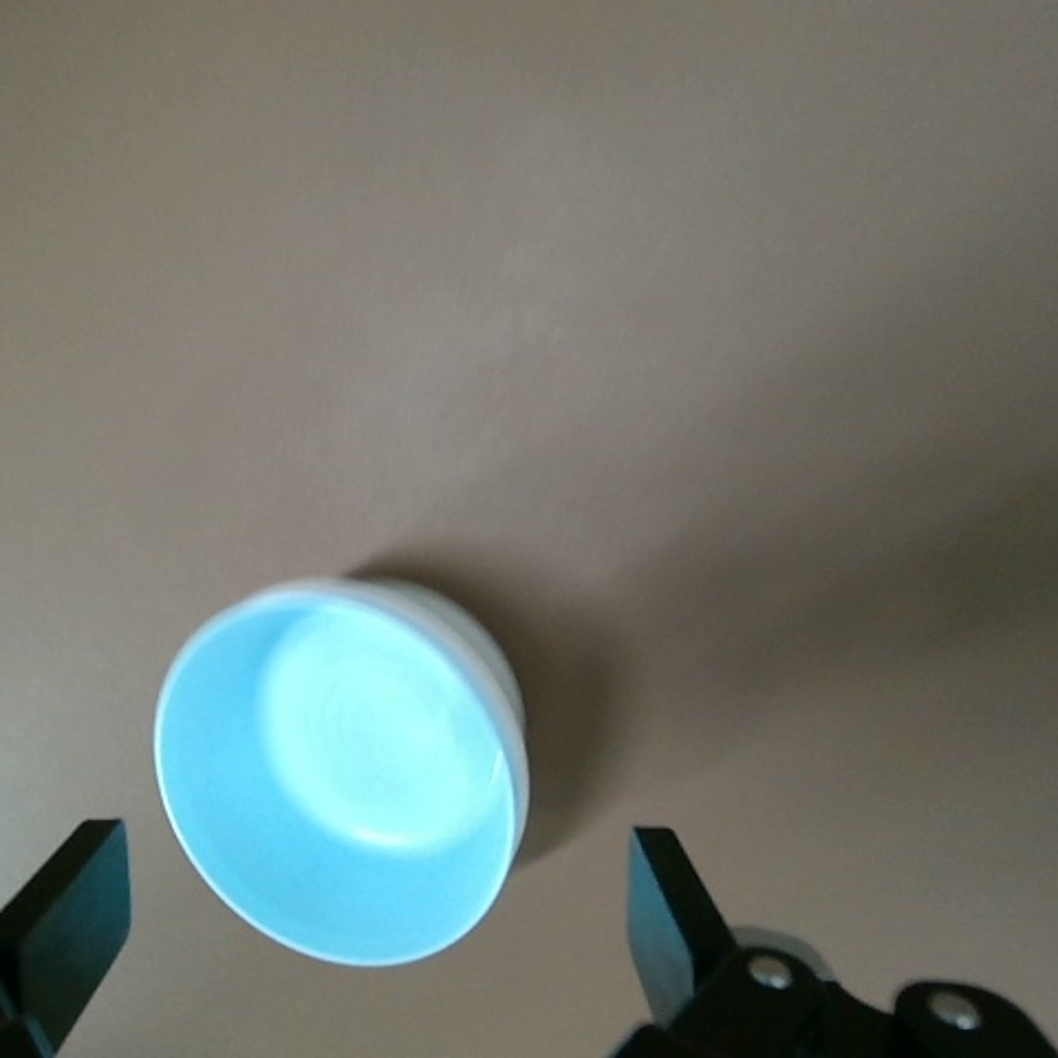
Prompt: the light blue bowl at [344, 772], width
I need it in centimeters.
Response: 12 centimeters

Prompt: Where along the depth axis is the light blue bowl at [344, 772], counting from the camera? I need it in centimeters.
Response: 31 centimeters

